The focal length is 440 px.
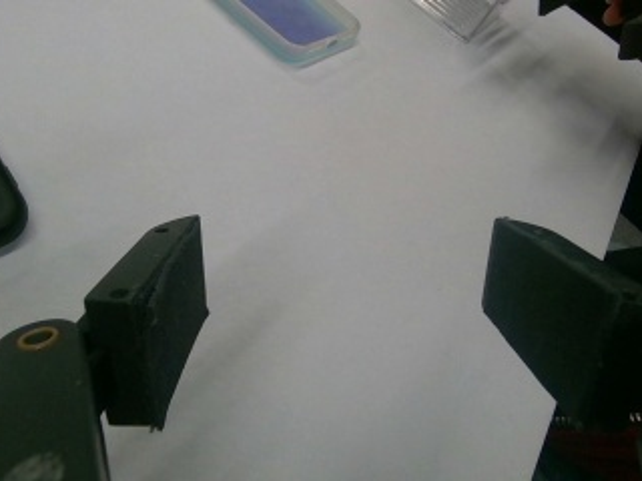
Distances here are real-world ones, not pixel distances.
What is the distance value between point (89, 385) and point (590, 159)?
0.36m

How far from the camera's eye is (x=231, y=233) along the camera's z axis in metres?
0.17

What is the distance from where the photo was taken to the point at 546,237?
94 mm

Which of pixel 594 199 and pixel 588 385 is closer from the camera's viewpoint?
pixel 588 385

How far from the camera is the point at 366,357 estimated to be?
16.8cm

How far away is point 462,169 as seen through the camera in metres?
0.26

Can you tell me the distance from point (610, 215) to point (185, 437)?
29.7 centimetres

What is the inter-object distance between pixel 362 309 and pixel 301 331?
2.9 cm

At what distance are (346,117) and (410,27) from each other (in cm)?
13.1

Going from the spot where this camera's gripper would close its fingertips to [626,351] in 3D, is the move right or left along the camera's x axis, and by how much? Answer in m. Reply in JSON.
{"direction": "right", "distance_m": 0.047}

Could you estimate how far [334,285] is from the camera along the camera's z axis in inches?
7.07

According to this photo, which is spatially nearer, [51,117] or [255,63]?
[51,117]

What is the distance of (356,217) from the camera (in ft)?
0.67

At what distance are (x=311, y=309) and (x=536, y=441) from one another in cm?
10.6

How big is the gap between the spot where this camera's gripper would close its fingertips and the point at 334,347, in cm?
6.6

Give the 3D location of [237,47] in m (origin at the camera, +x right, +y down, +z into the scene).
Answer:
(-0.046, -0.106, 0.235)

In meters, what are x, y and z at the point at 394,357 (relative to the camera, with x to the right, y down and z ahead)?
(0.029, 0.046, 0.173)

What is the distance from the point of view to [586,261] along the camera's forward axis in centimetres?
8.4

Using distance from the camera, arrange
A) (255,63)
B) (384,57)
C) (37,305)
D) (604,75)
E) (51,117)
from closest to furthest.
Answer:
(37,305), (51,117), (255,63), (384,57), (604,75)

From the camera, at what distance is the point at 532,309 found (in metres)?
0.09

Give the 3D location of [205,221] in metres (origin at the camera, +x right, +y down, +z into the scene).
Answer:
(-0.046, -0.008, 0.171)

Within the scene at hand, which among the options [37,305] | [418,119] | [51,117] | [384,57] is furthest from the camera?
[384,57]

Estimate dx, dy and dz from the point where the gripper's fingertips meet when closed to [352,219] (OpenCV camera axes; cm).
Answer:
(0.9, -1.2, 9.1)

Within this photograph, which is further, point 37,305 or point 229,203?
point 229,203

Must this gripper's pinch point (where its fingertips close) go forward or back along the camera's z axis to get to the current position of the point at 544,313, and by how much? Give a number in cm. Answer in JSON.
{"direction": "back", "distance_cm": 2.2}

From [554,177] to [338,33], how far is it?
17.1cm

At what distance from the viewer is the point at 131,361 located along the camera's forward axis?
0.218 ft
